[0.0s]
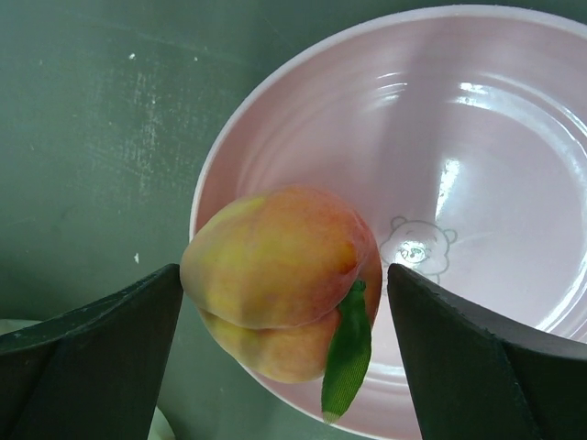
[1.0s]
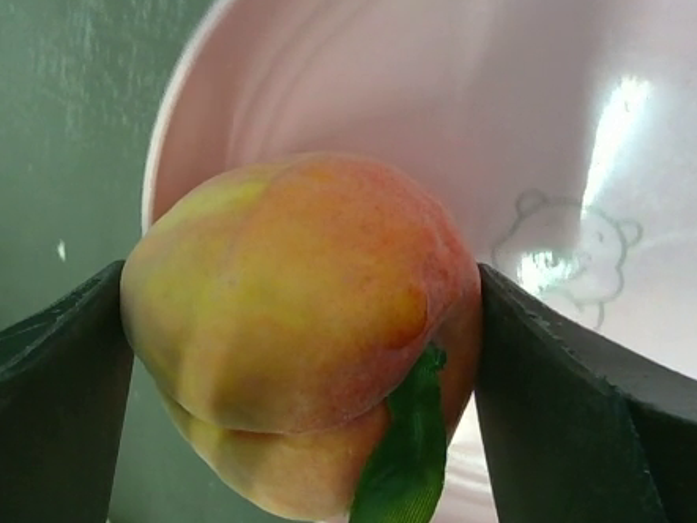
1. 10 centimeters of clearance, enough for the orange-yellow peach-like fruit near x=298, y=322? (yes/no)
Yes
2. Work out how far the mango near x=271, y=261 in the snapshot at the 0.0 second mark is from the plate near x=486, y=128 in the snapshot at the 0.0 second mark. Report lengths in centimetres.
9.9 centimeters
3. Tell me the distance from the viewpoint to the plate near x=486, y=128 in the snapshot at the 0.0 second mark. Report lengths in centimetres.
13.8 centimeters
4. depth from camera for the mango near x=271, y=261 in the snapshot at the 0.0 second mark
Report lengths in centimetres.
11.2 centimeters
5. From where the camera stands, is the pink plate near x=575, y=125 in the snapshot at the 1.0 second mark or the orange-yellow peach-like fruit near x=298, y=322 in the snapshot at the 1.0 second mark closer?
The orange-yellow peach-like fruit
